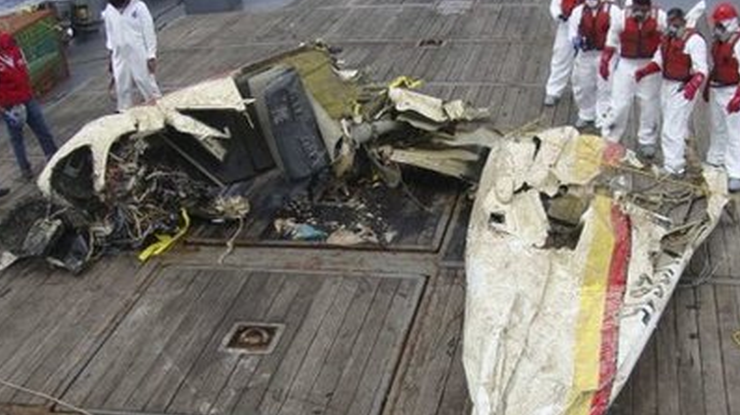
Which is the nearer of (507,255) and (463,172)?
(507,255)

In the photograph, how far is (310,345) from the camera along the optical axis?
20.5 ft

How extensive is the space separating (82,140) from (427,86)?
4680mm

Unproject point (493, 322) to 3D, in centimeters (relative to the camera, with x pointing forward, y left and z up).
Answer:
(517, -72, -67)

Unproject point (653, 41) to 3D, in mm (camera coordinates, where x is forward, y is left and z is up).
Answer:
(8307, -2638, 1544)

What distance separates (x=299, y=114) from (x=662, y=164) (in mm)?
3469

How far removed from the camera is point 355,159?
830 cm

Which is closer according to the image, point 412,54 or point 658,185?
point 658,185

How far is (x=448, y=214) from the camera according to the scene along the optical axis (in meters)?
7.88

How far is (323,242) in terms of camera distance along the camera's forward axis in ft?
24.9

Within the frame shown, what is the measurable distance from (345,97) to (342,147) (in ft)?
2.77

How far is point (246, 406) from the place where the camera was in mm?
5694

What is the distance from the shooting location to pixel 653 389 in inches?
215

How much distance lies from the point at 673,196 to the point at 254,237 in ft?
11.6

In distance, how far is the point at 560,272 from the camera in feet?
18.2

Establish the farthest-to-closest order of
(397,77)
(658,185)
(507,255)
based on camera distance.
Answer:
(397,77), (658,185), (507,255)

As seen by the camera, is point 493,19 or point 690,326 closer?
point 690,326

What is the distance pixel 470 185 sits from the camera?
820 cm

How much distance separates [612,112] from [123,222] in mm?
4689

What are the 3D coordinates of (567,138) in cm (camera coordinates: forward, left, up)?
(744, -165, 58)

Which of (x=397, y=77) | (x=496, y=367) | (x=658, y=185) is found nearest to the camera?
(x=496, y=367)

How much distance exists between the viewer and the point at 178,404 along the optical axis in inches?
228

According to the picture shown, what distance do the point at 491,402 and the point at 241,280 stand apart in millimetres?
3086
